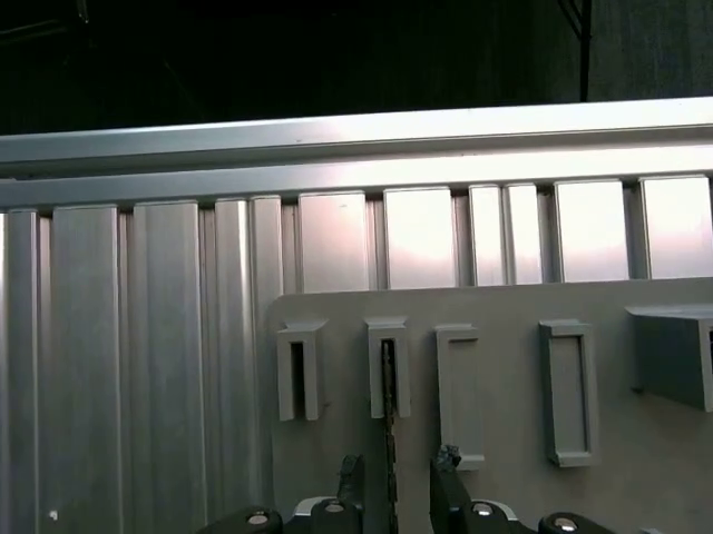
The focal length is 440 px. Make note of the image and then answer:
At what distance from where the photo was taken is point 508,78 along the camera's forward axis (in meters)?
1.042

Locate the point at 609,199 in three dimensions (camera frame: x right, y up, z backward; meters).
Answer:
(0.120, 0.034, -0.205)

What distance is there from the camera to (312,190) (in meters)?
0.207

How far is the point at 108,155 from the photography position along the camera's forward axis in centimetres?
20.9

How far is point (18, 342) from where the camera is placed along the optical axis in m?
0.206

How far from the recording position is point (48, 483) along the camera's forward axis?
20.4cm

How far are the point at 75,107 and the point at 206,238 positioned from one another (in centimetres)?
110.0

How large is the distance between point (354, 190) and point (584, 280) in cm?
11.5

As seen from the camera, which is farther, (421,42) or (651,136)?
(421,42)

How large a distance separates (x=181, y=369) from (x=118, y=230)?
0.072 metres

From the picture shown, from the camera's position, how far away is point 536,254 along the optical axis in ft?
0.672

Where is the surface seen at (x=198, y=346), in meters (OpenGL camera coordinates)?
(-0.072, -0.034, -0.205)

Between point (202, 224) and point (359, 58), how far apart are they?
3.212 ft

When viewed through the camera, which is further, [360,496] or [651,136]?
[651,136]

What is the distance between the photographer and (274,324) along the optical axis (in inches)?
7.84

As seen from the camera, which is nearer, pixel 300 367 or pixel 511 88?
pixel 300 367

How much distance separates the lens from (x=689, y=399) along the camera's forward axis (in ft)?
0.532

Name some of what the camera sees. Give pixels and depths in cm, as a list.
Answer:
- slotted holder block [391, 336]: 17.7 cm
